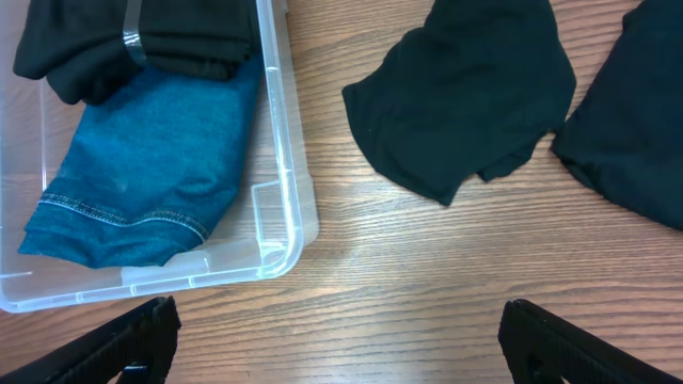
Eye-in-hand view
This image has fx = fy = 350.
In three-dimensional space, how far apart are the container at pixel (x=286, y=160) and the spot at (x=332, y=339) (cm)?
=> Roughly 21.3 centimeters in a straight line.
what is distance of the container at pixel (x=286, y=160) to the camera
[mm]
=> 252 millimeters, roughly.
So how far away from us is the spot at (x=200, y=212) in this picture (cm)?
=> The spot at (x=200, y=212) sits about 32.8 centimeters away.
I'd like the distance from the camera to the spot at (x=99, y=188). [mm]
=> 344 millimeters or so.
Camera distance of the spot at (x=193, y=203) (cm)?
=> The camera is 32.9 centimeters from the spot at (x=193, y=203).
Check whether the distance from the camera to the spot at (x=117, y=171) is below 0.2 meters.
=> No
